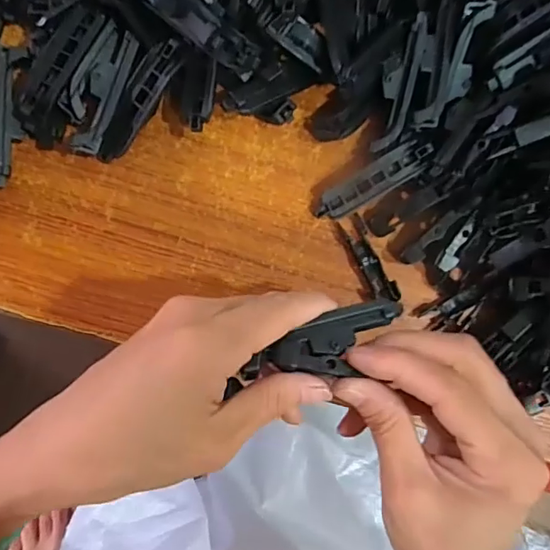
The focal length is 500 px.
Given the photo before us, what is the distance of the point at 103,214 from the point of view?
277mm

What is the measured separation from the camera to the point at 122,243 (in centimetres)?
27.8

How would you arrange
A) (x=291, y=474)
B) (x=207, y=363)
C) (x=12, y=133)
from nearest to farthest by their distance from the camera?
(x=207, y=363), (x=12, y=133), (x=291, y=474)

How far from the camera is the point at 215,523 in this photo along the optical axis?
0.474m

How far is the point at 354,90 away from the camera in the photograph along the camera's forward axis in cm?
26.4

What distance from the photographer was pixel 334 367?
21.2cm

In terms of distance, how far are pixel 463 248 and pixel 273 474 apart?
0.338 metres

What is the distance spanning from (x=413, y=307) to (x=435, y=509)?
123 millimetres

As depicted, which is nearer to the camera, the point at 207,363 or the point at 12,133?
the point at 207,363

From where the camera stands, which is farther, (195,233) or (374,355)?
(195,233)

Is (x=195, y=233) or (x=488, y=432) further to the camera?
(x=195, y=233)

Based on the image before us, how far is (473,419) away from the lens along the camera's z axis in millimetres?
189

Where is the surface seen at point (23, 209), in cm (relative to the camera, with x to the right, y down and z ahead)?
(-13.6, -3.6, 27.3)

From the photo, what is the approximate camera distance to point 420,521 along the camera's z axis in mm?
198

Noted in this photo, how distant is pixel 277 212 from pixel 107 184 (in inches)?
3.78

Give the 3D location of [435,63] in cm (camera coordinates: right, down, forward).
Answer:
(8.8, -11.6, 27.5)

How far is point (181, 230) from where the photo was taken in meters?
0.282

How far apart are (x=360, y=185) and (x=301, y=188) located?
0.112ft

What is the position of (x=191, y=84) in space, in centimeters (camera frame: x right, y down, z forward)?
(-4.5, -10.3, 27.3)

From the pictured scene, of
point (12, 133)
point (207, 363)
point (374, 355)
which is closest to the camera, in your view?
point (207, 363)

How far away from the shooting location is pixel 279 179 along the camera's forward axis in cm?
29.2

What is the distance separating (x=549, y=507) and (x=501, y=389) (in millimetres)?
925

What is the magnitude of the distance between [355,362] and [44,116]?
199mm
